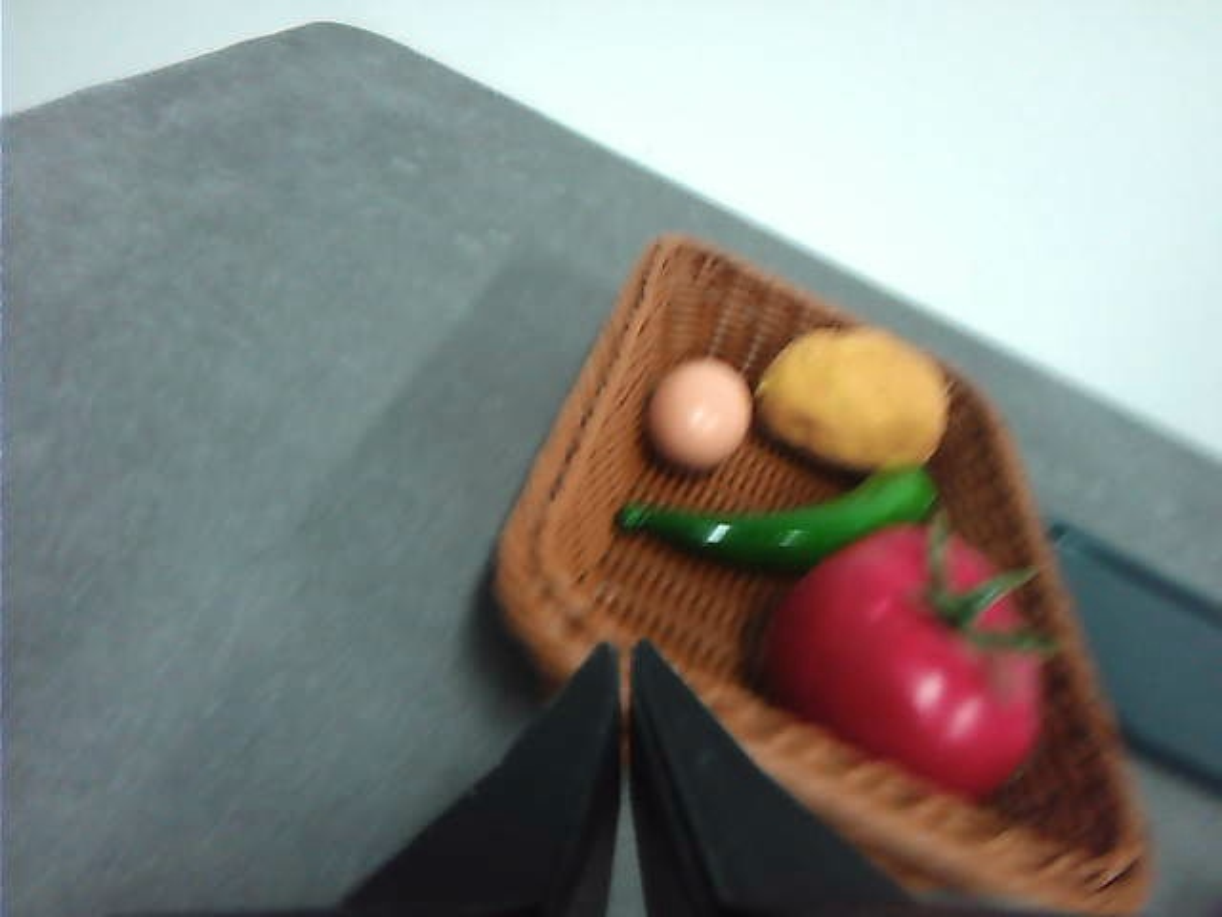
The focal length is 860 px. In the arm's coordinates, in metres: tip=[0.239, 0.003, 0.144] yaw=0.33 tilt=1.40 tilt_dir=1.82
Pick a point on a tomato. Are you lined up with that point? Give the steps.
Tomato: pixel (898, 660)
Going straight down, the gripper lands: below the picture
Gap right in the picture: about 0.099 m
Gap up in the picture: about 0.083 m
Picture right, in the arm's axes = (cos(yaw), sin(yaw)) = (cos(0.33), sin(0.33)) = (0.946, 0.324)
Picture up, in the arm's axes = (-sin(yaw), cos(yaw)) = (-0.324, 0.946)
Move = gap right * picture right + gap up * picture up = 0.099 * (0.946, 0.324) + 0.083 * (-0.324, 0.946) = (0.067, 0.111) m
Target = tip + move = (0.239, 0.003) + (0.067, 0.111) = (0.306, 0.114) m
Length of the move = sqrt(0.067^2 + 0.111^2) = 0.130 m
Lined up (within 0.02 m)? 0.130 >= 0.02, so no
